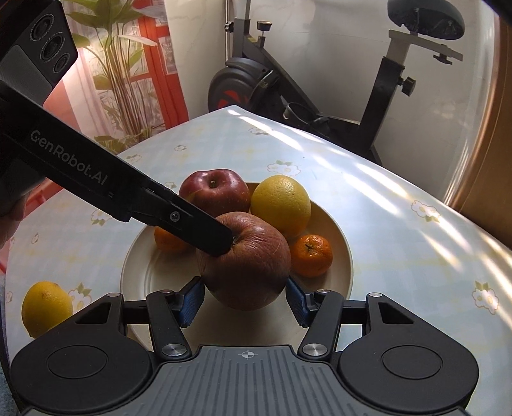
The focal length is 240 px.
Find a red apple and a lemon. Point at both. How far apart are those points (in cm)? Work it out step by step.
Red apple: pixel (248, 277), depth ≈ 11.7 cm
Lemon: pixel (280, 200), depth ≈ 19.7 cm
Difference in the image plane ≈ 5.4 cm
Depth difference = 19.7 - 11.7 = 8.0 cm
Total distance = √(difference in the image plane² + depth difference²) = √(5.4² + 8.0²) = 9.7 cm
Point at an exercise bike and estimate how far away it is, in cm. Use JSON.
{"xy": [253, 83], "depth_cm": 80.3}
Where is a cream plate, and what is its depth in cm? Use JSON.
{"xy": [150, 270], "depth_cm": 21.3}
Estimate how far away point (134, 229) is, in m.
0.27
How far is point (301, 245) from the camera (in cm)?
18.8
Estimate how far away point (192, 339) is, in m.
0.17
